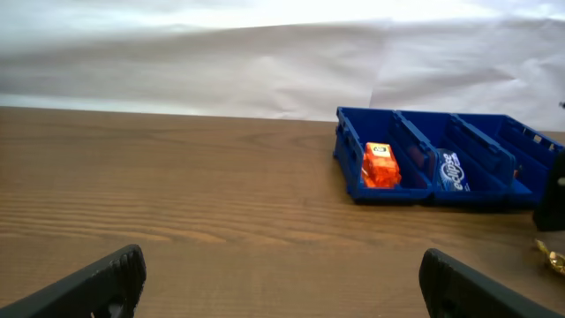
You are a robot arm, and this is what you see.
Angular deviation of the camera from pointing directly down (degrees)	59°
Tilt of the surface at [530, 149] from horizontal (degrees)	88°
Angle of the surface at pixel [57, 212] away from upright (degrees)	90°
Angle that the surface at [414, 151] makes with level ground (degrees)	89°
